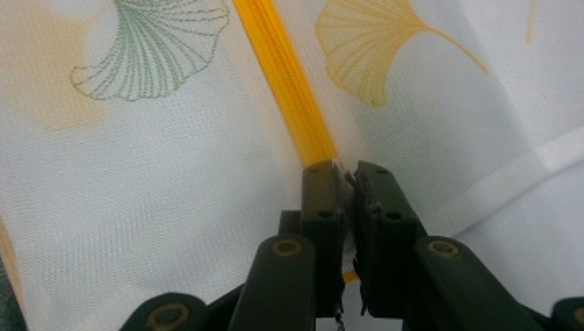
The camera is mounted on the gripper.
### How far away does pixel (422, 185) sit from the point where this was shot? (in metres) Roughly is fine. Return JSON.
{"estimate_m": 0.12}

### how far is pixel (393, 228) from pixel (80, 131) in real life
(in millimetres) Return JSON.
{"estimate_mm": 102}

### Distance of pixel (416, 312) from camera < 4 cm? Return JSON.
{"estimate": false}

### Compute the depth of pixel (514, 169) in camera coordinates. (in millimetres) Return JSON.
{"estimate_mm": 117}

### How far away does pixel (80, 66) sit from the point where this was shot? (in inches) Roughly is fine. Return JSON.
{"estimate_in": 5}

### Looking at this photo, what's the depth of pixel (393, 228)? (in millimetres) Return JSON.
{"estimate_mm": 72}

